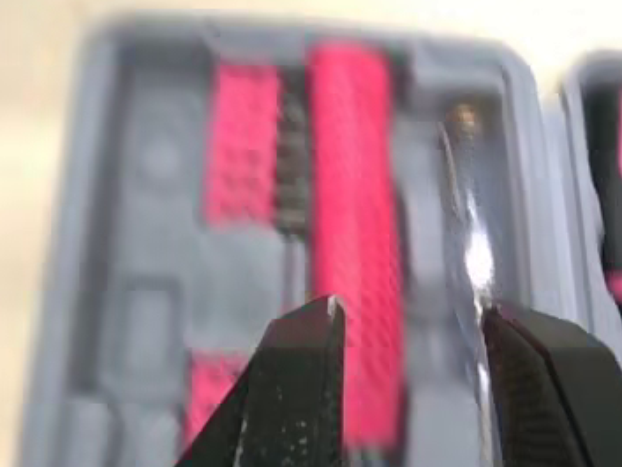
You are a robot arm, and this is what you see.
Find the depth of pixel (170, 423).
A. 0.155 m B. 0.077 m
A
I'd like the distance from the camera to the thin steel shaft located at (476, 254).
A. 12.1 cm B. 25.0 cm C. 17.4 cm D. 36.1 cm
C
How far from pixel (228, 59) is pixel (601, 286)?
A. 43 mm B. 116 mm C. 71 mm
B
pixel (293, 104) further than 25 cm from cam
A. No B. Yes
A
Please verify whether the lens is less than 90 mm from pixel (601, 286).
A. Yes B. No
B
